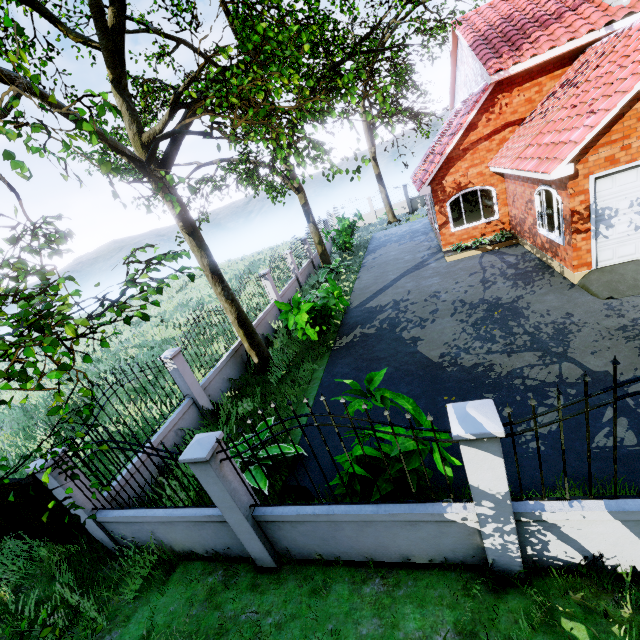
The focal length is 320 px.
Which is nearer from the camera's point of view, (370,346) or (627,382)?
(627,382)

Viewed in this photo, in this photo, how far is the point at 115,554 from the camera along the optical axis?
6.08 m

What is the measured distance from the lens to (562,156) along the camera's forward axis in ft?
25.8

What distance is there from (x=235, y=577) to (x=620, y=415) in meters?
6.67

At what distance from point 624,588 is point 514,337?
5510mm

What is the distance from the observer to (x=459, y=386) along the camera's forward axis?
7180 millimetres

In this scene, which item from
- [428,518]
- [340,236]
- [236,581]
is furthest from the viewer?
[340,236]

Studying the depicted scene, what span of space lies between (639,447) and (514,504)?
2903 mm

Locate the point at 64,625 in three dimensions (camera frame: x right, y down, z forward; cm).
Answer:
(-388, 464, 486)

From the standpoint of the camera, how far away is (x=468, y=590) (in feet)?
12.3

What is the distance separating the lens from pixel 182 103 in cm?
753

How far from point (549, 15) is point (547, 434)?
15.9 meters

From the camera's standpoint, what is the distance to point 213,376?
948cm

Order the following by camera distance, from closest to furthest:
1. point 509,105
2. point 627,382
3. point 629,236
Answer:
point 627,382, point 629,236, point 509,105

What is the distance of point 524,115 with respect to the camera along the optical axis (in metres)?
12.5

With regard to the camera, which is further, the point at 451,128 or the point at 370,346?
the point at 451,128

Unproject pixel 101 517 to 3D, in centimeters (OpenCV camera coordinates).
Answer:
(-382, 345, 559)

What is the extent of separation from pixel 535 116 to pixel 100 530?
682 inches

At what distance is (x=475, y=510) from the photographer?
3564 mm

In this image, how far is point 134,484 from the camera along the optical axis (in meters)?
6.61

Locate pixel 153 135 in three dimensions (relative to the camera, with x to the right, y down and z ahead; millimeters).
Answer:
(-4047, -4484, 7777)

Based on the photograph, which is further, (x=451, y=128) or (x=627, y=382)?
(x=451, y=128)

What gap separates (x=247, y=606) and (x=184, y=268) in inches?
193
